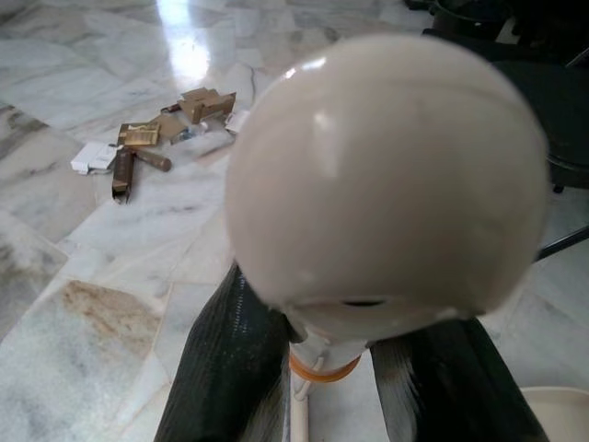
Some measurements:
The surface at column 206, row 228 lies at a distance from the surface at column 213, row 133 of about 41.1 centimeters.
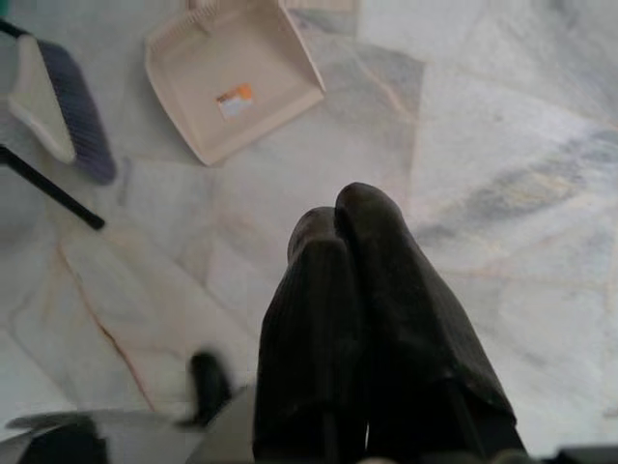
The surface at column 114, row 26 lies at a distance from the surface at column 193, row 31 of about 24.5 centimeters.
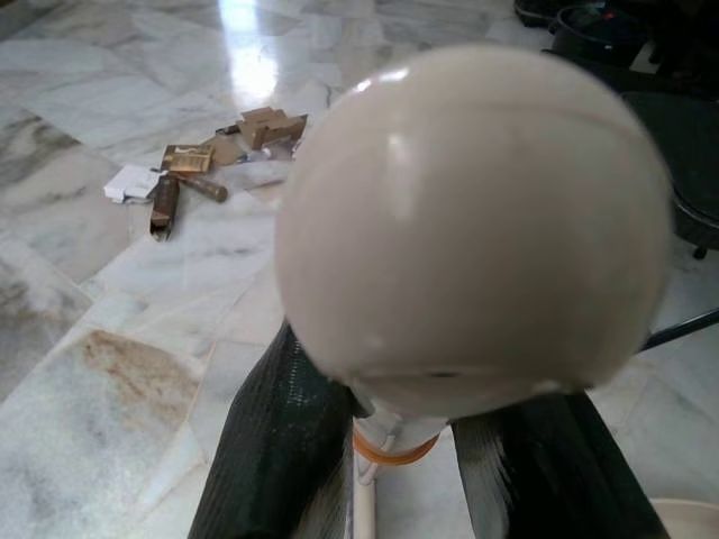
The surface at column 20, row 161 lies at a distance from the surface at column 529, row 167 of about 154.1 centimeters.
